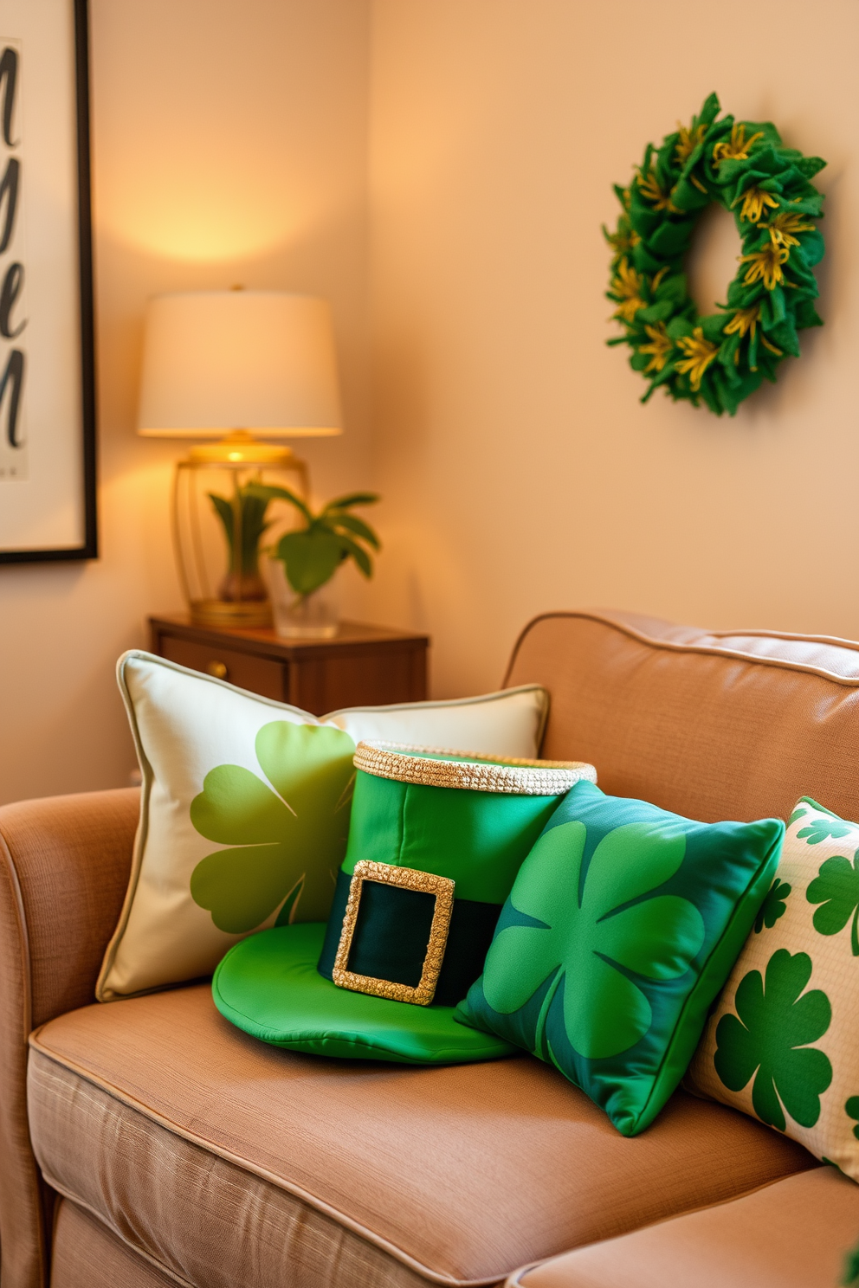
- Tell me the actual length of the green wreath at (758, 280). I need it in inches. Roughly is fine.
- around 15 in
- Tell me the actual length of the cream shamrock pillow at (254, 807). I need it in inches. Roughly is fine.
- around 22 in
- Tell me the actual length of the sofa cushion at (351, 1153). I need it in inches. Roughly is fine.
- around 27 in
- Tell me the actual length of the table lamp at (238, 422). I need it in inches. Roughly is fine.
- around 19 in
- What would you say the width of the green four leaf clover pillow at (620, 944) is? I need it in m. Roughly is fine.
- roughly 0.26 m
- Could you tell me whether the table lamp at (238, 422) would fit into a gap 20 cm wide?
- nope
